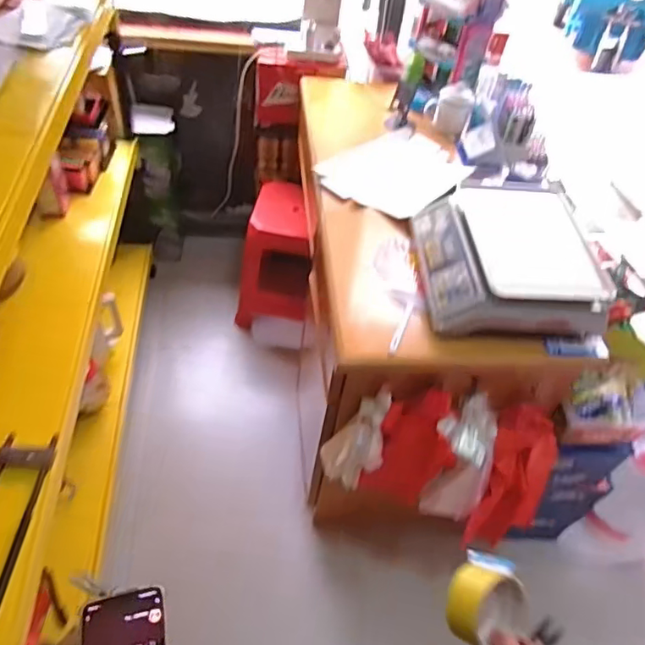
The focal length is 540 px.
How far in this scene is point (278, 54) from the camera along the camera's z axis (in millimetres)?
1652

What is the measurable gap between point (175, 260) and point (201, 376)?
66.4 centimetres

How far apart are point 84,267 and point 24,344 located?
252 millimetres

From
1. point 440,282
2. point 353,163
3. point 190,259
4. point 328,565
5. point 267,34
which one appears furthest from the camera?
point 190,259

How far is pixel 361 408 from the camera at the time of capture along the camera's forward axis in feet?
3.529

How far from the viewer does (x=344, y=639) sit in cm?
142.2

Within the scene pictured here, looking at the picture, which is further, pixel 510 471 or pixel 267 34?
pixel 267 34

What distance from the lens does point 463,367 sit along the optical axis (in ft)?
3.420

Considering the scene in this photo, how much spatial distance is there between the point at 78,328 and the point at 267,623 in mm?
959

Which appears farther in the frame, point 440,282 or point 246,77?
point 246,77

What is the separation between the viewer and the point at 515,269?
101.8 centimetres

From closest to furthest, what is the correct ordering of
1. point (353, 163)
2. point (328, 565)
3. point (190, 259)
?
point (353, 163), point (328, 565), point (190, 259)

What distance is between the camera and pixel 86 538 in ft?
4.461

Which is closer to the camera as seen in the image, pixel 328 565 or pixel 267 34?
pixel 328 565

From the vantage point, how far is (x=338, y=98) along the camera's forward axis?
70.18 inches

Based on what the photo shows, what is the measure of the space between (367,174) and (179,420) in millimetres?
1164

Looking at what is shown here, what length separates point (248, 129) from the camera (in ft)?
7.386

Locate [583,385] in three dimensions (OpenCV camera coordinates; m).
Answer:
(0.588, 0.142, 1.210)

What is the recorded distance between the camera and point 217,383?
2.050 metres

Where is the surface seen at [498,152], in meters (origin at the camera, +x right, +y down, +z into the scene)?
(0.463, -0.448, 1.418)

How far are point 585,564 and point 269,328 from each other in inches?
50.77

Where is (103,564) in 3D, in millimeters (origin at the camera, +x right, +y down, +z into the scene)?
(-592, 653, 1454)

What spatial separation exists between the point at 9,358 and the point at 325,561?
976 mm
